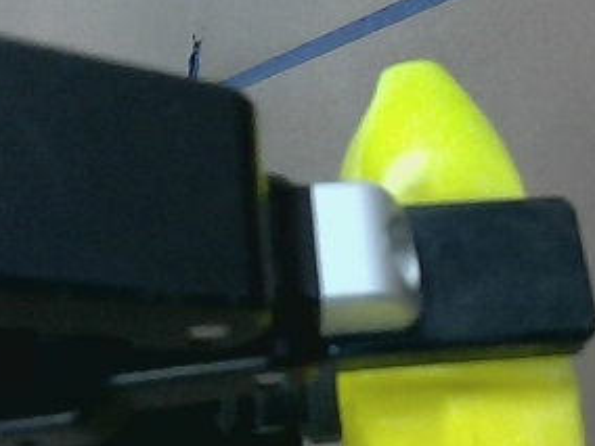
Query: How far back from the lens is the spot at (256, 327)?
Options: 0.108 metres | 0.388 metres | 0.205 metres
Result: 0.108 metres
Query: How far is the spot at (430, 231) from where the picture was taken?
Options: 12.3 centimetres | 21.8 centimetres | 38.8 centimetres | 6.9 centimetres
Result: 12.3 centimetres
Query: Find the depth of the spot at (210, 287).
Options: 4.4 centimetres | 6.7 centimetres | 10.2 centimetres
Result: 10.2 centimetres
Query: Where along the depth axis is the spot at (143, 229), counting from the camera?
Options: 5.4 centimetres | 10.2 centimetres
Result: 10.2 centimetres
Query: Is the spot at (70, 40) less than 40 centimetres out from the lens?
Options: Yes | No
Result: No
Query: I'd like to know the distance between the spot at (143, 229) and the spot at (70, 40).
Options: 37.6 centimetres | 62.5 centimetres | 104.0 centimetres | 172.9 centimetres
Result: 62.5 centimetres
